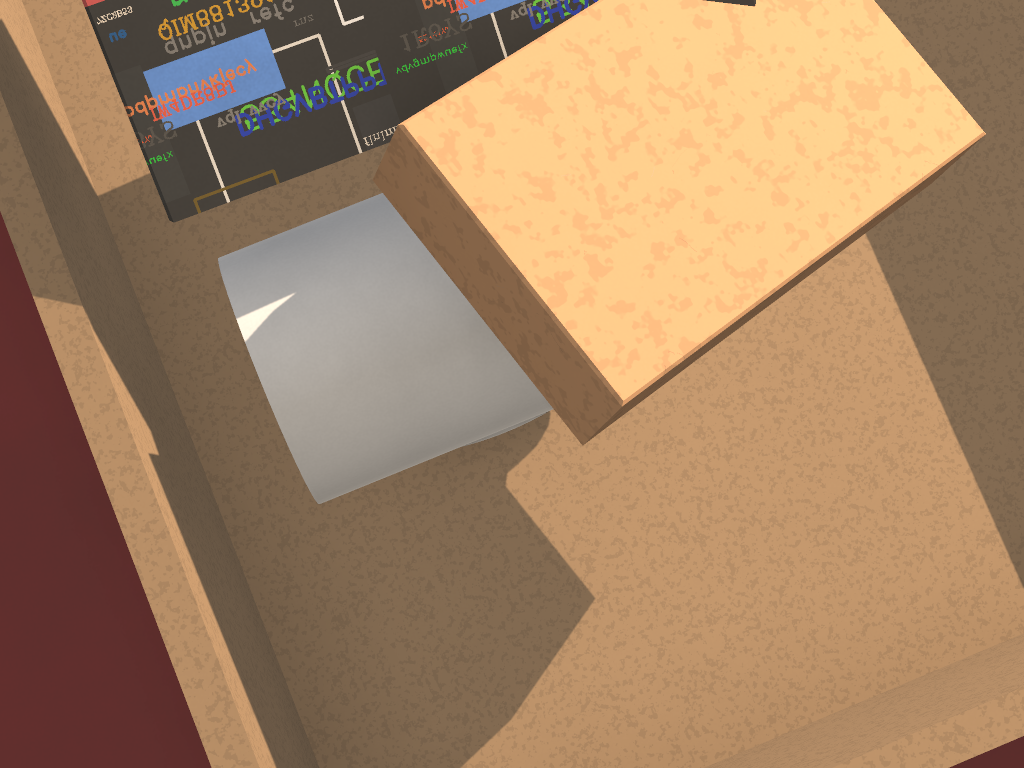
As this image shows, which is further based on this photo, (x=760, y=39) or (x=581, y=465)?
(x=581, y=465)

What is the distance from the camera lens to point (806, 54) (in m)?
0.460

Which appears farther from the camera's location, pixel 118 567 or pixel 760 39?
pixel 118 567

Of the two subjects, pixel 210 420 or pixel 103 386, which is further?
pixel 210 420

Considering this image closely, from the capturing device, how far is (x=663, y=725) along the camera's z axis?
0.553m

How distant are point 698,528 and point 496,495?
0.062 m

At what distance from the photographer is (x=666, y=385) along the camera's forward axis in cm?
56.8

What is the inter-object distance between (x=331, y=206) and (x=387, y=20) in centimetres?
14.1

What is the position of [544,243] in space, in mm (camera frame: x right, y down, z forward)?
(7, -32, 423)

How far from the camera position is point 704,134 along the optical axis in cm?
44.5

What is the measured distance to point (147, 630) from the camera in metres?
0.559

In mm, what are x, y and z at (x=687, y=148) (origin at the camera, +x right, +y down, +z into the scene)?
(42, -56, 442)

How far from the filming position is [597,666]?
0.555m

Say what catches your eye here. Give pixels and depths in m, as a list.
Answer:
- box [665, 179]: 0.438 m

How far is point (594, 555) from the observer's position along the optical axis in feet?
1.837

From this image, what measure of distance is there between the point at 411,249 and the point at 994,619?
0.219m

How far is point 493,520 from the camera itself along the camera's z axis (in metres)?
0.561

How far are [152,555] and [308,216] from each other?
16.3 cm
